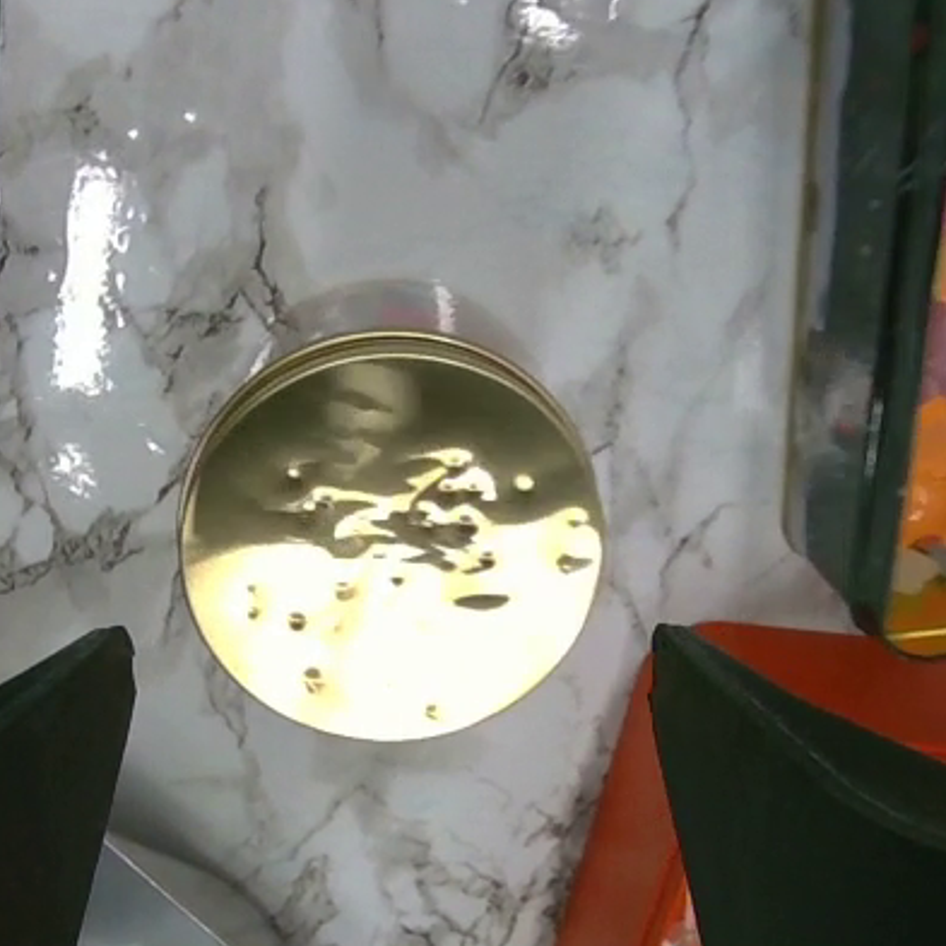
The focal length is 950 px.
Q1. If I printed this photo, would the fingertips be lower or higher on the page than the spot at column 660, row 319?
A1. Lower.

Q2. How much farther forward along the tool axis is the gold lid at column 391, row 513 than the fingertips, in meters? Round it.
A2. Approx. 0.04 m.

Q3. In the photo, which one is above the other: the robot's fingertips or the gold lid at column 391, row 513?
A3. The gold lid at column 391, row 513.

